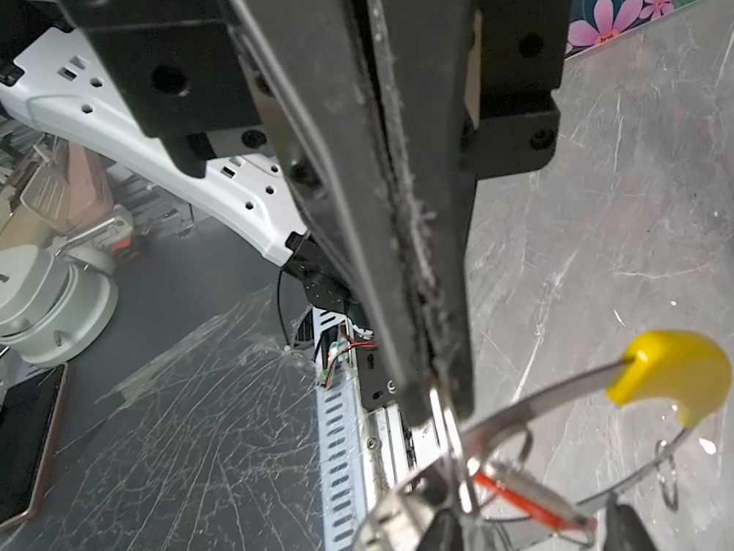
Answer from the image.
### Can you estimate how far the point at (130, 207) is from the point at (414, 221)?
(a) 84.1 centimeters
(b) 38.6 centimeters
a

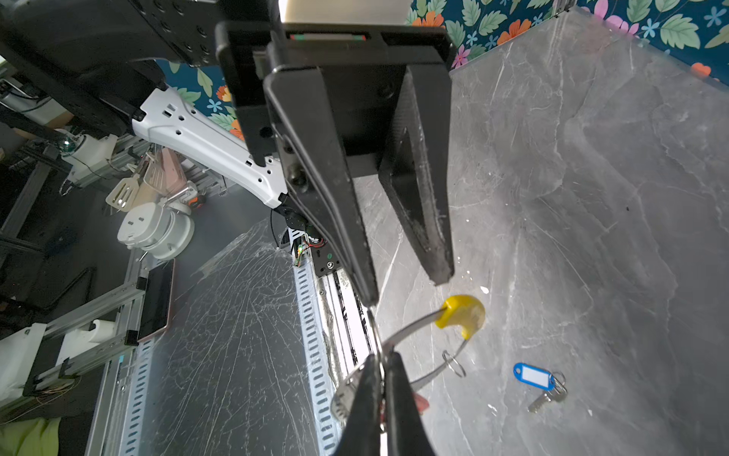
### Can you estimate how far the blue plastic label tag near (534, 378) is from the point at (602, 162)?
(a) 74.2 centimeters
(b) 25.2 centimeters
(c) 51.7 centimeters
(d) 36.1 centimeters
d

